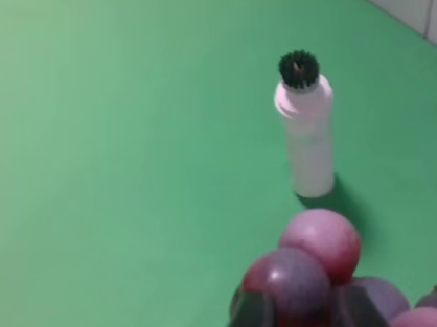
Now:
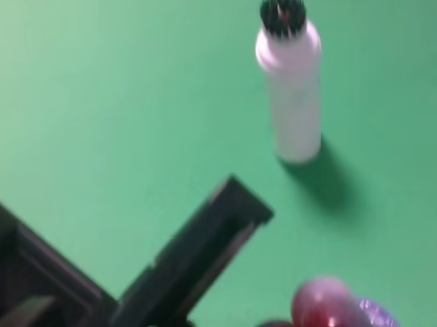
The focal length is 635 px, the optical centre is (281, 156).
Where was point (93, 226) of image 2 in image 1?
[132, 259]
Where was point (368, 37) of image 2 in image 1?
[374, 85]
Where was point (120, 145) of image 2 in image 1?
[155, 186]
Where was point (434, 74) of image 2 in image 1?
[435, 117]
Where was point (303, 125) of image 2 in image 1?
[318, 165]
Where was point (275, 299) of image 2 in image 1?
hidden
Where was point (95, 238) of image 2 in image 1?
[134, 270]
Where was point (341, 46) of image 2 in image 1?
[350, 94]
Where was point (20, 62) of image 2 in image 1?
[64, 114]
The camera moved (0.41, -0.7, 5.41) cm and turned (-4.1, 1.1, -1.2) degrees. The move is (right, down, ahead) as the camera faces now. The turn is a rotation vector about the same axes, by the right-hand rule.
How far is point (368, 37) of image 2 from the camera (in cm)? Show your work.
Match in image 1: (374, 85)
Lens distortion: small
With the camera's turn undone = (374, 85) rotated by (4.1, -1.1, 1.2) degrees = (364, 41)
Parallax in x = 364 - 368 = -4 px, too small to triangulate
Depth by eye ≈ 53.1 cm
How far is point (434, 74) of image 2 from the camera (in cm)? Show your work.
Match in image 1: (435, 117)
Lens distortion: small
With the camera's turn undone = (435, 117) rotated by (4.1, -1.1, 1.2) degrees = (424, 75)
Parallax in x = 424 - 434 = -10 px
Pixels from centre = 424 - 281 = 143 px
Depth = (focal length × move right - pixels from centre × move ahead) / parallax = (635 × 0.41 - 143 × 5.41) / (-10) = (260.35 - 773.63) / (-10) = -513.28 / (-10) = 51.3 cm
